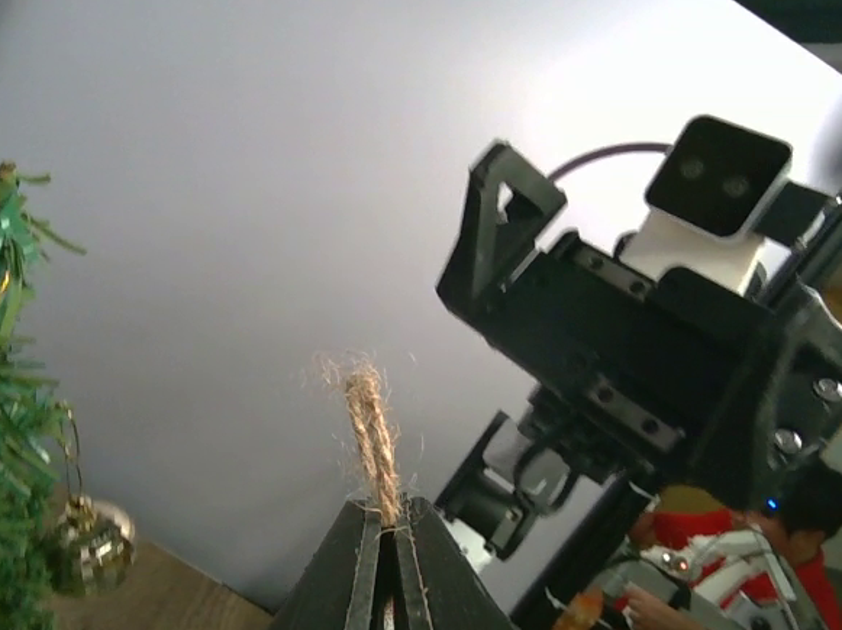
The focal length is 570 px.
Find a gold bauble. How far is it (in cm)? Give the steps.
Location: (90, 543)
Opposite edges: (90, 500), (90, 594)
Size in pixels = 594 - 500 = 94 px
True size ≈ 3.7 cm
Distance = focal length * true size / size in pixels = 570 * 3.7 / 94 = 22.4 cm
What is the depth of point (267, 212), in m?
0.727
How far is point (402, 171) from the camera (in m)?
0.708
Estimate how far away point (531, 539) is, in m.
0.774
